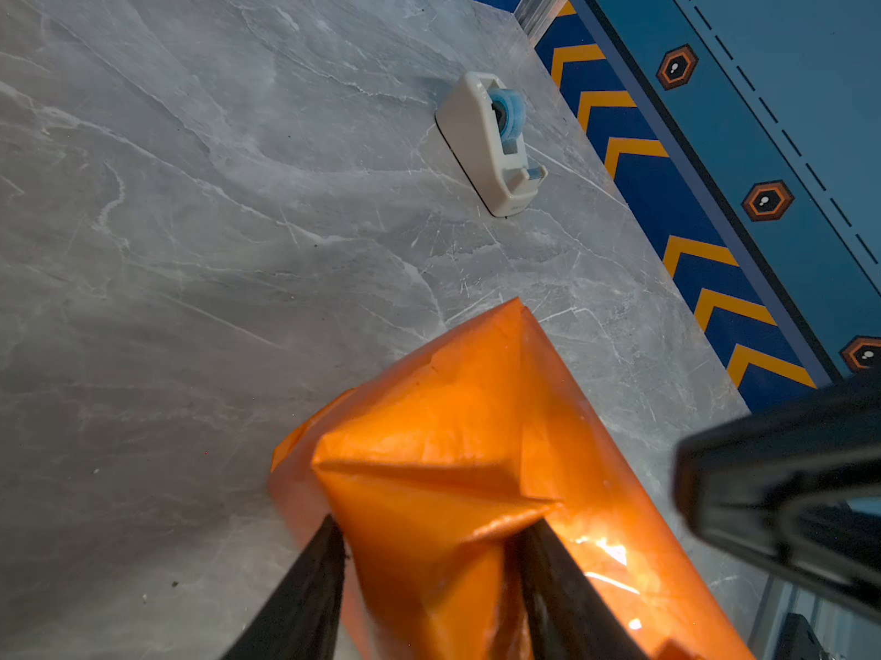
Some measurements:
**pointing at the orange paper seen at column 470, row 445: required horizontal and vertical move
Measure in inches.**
Move the gripper 0.4 inches to the right and 0.8 inches up.

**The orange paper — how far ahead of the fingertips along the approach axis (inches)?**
It's 0.3 inches.

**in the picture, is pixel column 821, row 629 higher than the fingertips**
No.

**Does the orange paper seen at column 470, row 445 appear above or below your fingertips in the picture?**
The orange paper seen at column 470, row 445 appears above the fingertips in the picture.

